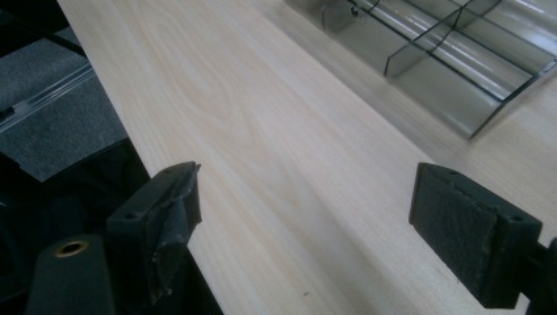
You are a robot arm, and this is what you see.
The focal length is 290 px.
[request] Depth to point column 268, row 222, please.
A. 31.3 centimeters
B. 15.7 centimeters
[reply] B
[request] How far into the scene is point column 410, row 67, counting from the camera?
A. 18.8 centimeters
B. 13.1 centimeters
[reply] A
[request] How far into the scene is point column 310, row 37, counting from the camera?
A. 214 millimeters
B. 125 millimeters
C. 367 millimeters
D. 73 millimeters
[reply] A
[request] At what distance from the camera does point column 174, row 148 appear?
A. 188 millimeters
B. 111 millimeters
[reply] A
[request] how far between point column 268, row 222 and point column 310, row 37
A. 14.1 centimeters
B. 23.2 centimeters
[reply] A
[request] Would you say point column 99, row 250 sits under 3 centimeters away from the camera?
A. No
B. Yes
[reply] A
